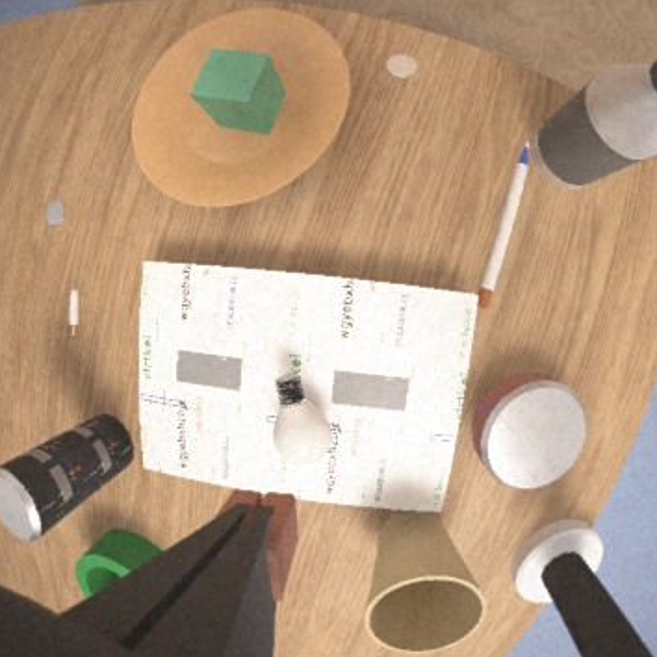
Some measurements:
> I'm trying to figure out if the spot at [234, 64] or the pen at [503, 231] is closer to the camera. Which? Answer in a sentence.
That's the spot at [234, 64].
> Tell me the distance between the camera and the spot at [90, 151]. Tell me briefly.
Looks like 0.287 metres.
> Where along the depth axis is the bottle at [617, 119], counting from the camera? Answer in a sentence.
The bottle at [617, 119] sits about 0.146 metres away.
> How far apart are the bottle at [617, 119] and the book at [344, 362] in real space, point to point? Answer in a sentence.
They're about 0.218 metres apart.
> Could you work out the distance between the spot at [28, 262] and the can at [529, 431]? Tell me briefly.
Close to 0.455 metres.
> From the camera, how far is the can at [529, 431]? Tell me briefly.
Estimated at 0.237 metres.
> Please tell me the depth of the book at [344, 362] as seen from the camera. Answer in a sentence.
The depth is 0.251 metres.
